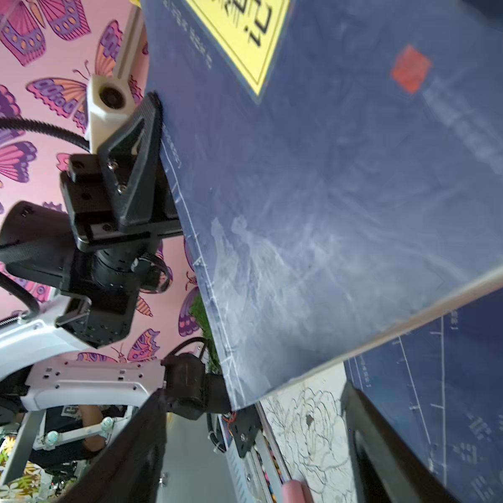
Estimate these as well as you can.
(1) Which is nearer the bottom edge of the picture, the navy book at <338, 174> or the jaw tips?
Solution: the jaw tips
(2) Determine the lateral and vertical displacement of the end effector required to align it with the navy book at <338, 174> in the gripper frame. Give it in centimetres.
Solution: right by 2.2 cm, up by 7.1 cm
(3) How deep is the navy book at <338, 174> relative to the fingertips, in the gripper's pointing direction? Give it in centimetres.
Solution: approximately 0.8 cm
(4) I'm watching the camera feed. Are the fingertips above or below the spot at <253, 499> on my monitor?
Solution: above
